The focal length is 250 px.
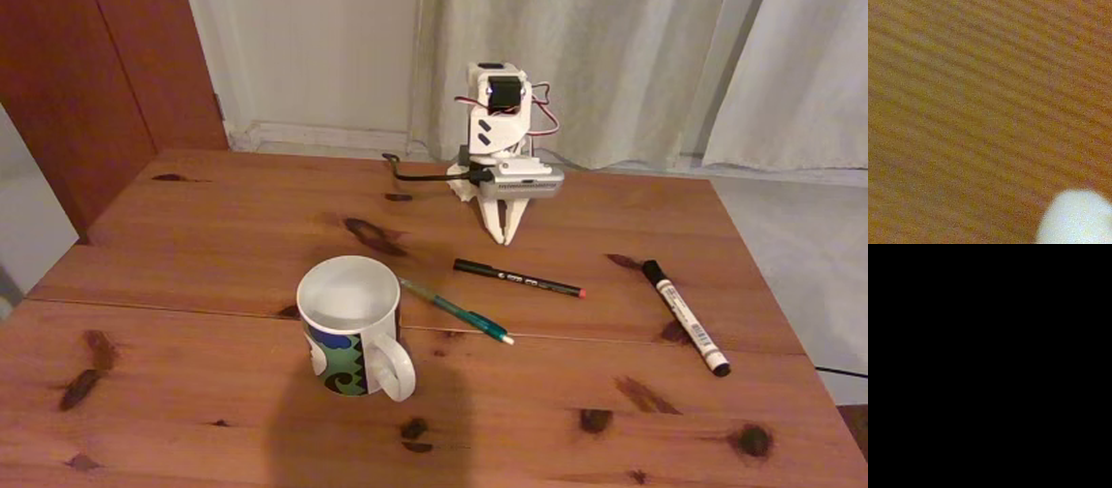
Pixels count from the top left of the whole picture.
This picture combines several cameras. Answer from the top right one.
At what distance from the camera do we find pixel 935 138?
0.07 metres

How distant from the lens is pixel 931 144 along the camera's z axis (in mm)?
75

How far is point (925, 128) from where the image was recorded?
2.92 inches

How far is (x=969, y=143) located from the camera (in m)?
0.08

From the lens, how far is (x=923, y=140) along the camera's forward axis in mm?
74

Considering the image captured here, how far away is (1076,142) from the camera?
0.305 ft

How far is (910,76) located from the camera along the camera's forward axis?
0.235 ft
